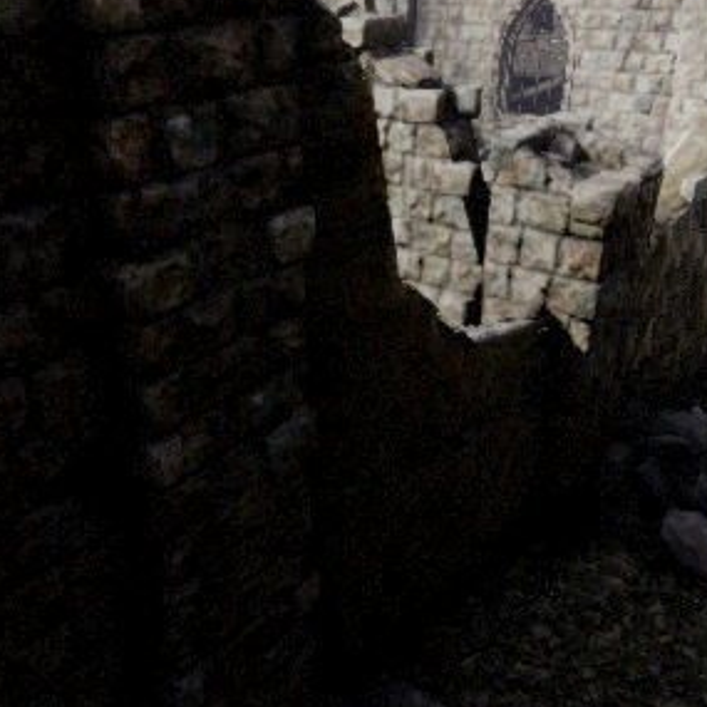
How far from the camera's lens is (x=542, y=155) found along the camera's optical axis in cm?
857

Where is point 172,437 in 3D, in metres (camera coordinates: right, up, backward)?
(-1.05, -0.47, -4.50)

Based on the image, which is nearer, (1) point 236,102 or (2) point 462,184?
(1) point 236,102

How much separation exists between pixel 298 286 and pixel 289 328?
28cm

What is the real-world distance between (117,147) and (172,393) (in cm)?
141

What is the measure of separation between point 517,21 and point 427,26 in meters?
2.44

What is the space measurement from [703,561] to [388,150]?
6100mm

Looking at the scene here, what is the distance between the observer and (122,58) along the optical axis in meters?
3.57

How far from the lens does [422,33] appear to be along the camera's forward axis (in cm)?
2009

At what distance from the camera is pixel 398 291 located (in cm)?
634

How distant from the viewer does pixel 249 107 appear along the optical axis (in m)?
4.27

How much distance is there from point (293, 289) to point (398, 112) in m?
5.49

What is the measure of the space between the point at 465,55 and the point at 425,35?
4.26ft

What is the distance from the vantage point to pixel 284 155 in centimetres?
458

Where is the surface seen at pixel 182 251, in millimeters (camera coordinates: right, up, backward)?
(-926, 553, -4172)

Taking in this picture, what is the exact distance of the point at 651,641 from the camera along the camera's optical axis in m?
8.60

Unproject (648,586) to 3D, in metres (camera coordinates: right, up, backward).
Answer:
(3.29, -2.60, -9.34)

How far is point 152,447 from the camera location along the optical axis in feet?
14.5

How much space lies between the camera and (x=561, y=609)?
8.96m
